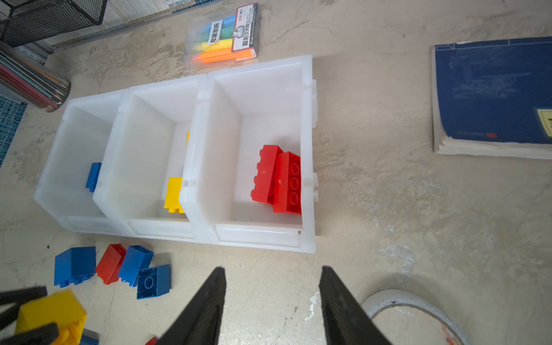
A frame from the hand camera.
Input: Estimate how far the red lego at <108, 267> sits to the left or right of the gripper tips. A rough figure will do.
Output: Left: 231mm.
Input: Where's the dark blue lego at <139, 256> relative to the claw, left or right?
Output: Left.
Input: How far off is the smooth white bin at <62, 194> from the hand's fingertips? A rough figure will do.
Output: 353mm.
